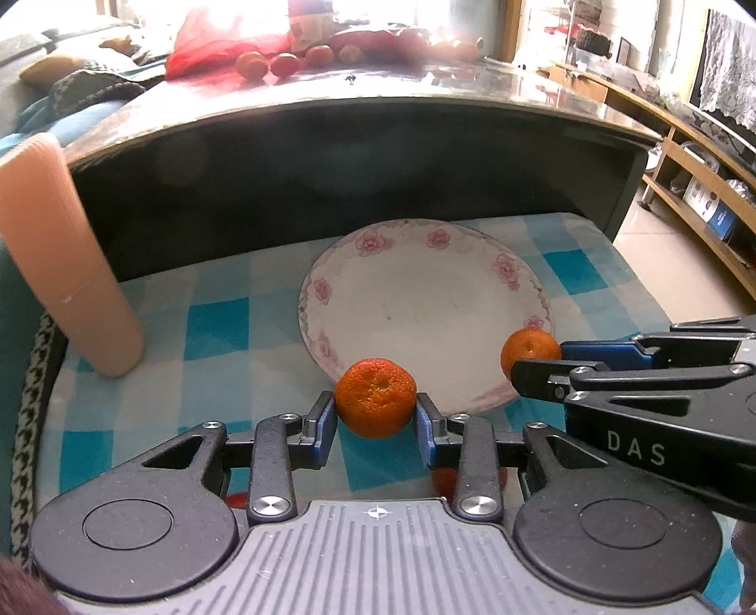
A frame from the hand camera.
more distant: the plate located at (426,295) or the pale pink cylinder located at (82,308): plate
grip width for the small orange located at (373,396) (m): 0.031
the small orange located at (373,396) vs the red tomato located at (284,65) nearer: small orange
